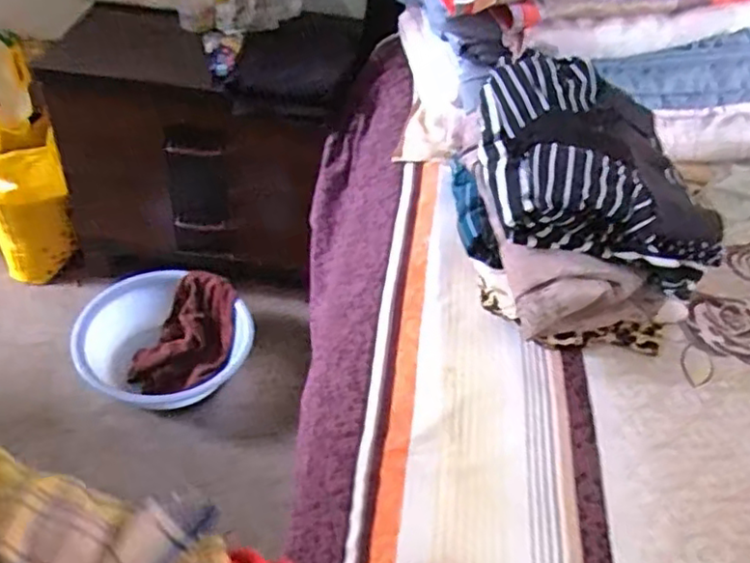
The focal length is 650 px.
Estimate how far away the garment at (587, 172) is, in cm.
69.2
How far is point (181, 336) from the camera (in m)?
1.286
